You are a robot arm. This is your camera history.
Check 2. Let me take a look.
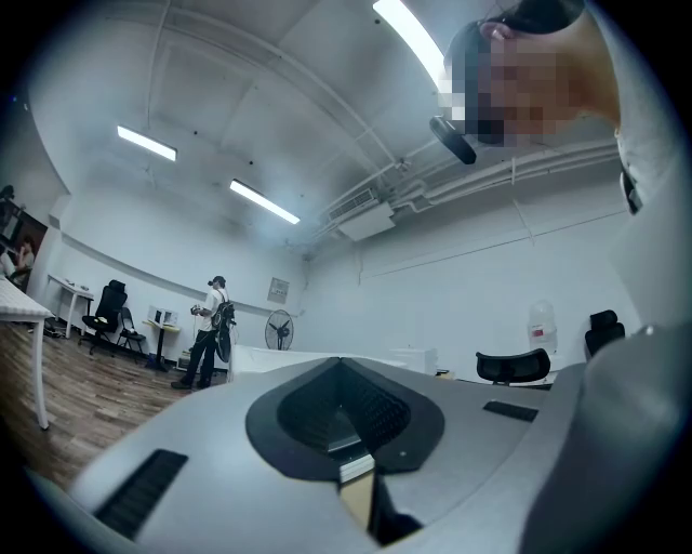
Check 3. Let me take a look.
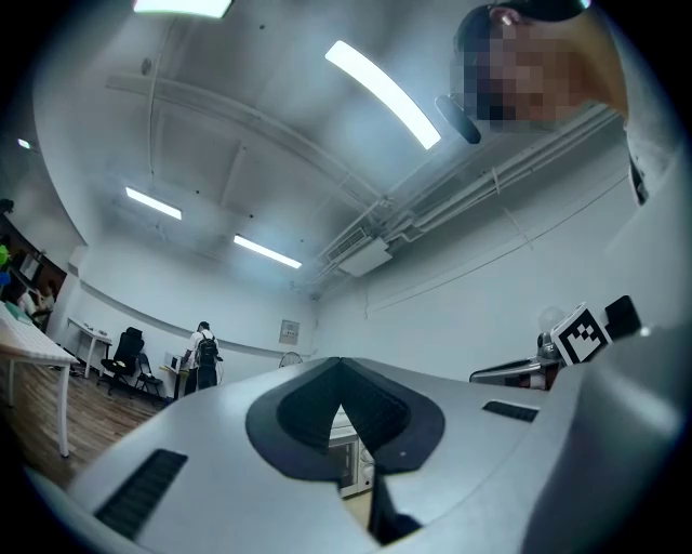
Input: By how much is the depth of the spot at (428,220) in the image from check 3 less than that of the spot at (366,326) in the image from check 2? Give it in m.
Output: 0.74m.
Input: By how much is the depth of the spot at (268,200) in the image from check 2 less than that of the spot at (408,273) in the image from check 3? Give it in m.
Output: 0.42m.
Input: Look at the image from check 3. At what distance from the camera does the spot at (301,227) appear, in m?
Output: 2.92m.
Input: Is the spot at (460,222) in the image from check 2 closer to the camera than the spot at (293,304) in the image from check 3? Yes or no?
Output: Yes.
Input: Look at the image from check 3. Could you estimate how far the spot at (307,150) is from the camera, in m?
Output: 1.85m.
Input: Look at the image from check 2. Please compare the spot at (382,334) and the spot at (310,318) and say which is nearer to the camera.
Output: The spot at (382,334).
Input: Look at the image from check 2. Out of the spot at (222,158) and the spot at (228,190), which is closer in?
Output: The spot at (222,158).
